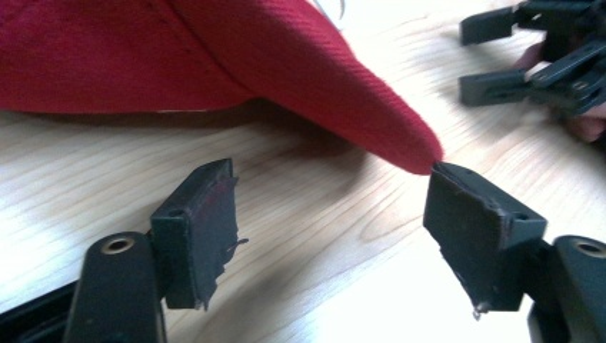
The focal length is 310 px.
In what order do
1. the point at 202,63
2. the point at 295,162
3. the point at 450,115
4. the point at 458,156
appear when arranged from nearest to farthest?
the point at 202,63 < the point at 295,162 < the point at 458,156 < the point at 450,115

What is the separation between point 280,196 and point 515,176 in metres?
0.171

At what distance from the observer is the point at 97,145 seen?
135mm

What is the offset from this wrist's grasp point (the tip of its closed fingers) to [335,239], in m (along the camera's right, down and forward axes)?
(0.006, 0.025, 0.035)

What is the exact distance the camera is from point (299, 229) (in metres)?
0.145

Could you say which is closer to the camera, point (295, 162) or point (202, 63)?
point (202, 63)

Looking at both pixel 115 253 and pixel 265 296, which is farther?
pixel 265 296

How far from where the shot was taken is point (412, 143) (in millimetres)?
118

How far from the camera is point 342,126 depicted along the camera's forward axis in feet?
0.434

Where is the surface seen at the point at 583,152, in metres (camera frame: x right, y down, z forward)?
(0.235, -0.016, 0.258)

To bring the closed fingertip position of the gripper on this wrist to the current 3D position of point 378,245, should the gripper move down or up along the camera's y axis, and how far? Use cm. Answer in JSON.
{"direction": "down", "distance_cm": 2.9}

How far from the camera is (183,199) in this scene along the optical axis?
7.3 centimetres

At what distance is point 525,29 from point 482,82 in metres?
0.092

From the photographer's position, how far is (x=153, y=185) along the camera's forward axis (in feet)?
0.439

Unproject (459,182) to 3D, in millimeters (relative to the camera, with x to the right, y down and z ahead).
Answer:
(43, 3, 86)

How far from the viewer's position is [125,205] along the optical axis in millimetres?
126

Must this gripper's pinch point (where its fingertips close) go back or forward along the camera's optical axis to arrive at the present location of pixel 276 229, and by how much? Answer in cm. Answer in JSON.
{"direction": "forward", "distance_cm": 2.8}

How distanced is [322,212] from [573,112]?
174mm

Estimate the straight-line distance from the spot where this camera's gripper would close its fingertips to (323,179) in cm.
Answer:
5.0

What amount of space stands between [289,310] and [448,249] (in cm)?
6.9

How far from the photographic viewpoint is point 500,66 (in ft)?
0.943

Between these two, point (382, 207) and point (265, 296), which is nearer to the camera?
point (265, 296)

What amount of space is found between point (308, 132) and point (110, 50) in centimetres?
10.0

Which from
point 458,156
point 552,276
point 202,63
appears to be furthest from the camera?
point 458,156

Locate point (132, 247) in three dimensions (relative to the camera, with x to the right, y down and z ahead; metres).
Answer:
(-0.036, 0.016, 0.064)

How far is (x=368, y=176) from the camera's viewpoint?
173mm
